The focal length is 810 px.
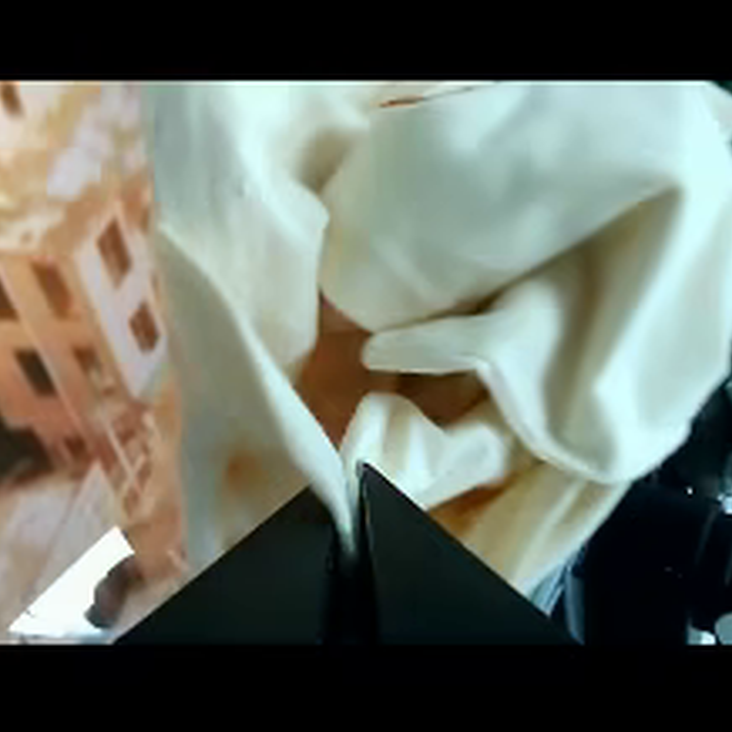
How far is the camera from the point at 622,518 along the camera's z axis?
22.78 inches

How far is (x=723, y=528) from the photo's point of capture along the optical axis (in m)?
0.552

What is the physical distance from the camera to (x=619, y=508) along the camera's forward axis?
58.1 cm

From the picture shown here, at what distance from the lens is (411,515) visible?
148 millimetres

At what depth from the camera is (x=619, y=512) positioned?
0.580 m

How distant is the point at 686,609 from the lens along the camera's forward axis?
1.824 ft

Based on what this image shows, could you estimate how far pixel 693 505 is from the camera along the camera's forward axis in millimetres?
571
